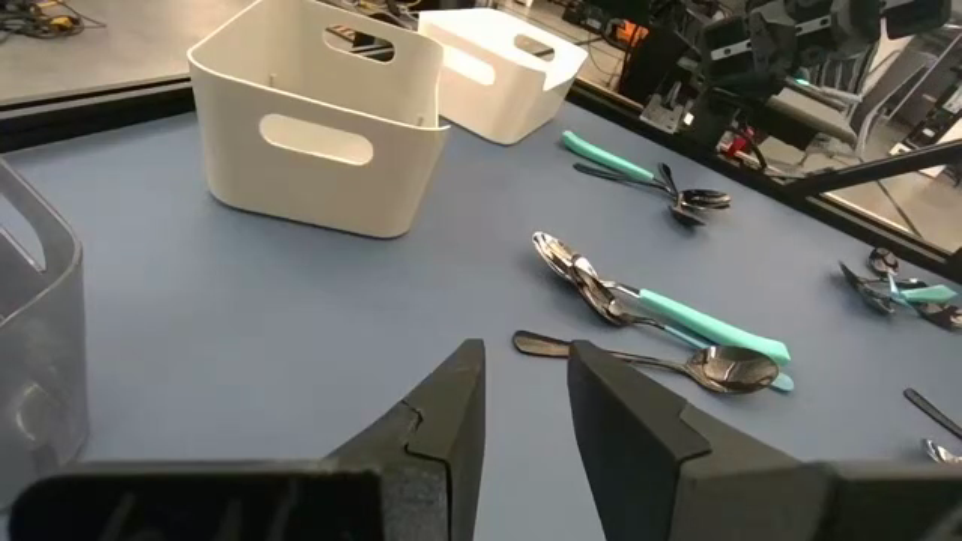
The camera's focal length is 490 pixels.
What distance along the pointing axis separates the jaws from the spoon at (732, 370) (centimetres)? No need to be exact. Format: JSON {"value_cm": 17}
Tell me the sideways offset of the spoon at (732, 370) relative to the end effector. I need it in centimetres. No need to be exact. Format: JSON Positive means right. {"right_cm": 15}
